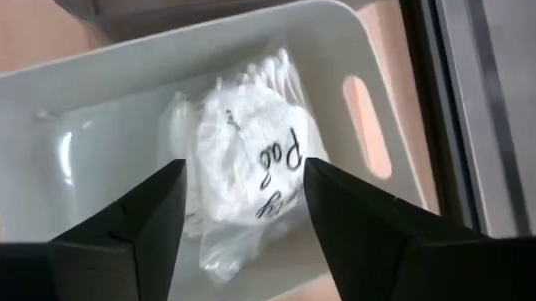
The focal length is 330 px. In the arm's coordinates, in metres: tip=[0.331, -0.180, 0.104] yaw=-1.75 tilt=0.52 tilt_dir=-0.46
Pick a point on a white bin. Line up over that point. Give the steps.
White bin: pixel (41, 137)
Spot straight below the gripper: (229, 174)
Error right in the image ≈ -0.107 m
Error up in the image ≈ 0.021 m
Image right, in the arm's axes = (cos(yaw), sin(yaw)) = (cos(-1.75), sin(-1.75)) = (-0.178, -0.984)
Image up, in the arm's axes = (-sin(yaw), cos(yaw)) = (0.984, -0.178)
Move = error right × image right + error up × image up = -0.107 × (-0.178, -0.984) + 0.021 × (0.984, -0.178) = (0.040, 0.102) m
Goal = tip + move = (0.331, -0.180) + (0.040, 0.102) = (0.371, -0.078) m
Length of the move = √(0.040² + 0.102²) = 0.110 m
Lined up already (within 0.02 m)? 0.110 ≥ 0.02, so no
